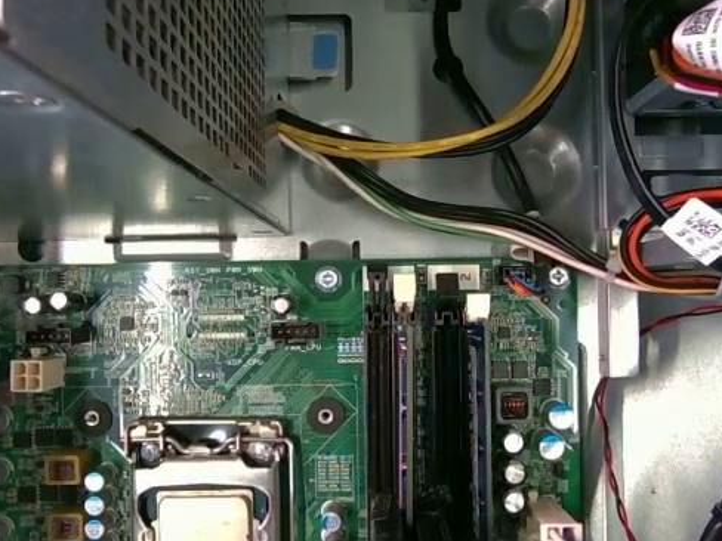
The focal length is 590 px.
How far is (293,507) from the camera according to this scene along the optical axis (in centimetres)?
18.0

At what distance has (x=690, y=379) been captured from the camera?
195 mm

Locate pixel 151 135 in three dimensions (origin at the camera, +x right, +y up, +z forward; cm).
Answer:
(-2.8, 1.8, 7.9)

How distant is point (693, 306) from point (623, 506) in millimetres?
71

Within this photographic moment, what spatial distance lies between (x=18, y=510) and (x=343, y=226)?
0.458ft

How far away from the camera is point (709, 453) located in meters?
0.194

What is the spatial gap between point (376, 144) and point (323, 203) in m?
0.038

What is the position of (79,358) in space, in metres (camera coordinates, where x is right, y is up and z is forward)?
(-0.090, -0.028, 0.188)

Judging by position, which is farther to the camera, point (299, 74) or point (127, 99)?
point (299, 74)

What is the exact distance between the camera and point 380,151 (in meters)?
0.166

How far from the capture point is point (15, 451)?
18.7cm

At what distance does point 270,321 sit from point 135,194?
0.079m

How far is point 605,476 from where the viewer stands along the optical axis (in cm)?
18.9

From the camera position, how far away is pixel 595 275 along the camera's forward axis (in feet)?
0.573

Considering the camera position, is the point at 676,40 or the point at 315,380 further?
the point at 315,380

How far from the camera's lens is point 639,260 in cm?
16.2

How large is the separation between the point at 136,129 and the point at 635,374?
0.170m

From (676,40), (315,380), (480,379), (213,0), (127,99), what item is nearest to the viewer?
(127,99)

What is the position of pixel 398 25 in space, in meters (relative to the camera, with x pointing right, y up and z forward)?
(0.013, 0.083, 0.200)

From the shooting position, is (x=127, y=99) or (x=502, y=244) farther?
(x=502, y=244)

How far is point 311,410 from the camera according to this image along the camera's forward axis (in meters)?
0.183

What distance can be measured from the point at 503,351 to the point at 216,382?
0.091m

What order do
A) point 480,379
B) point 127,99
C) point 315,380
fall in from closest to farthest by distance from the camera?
1. point 127,99
2. point 480,379
3. point 315,380
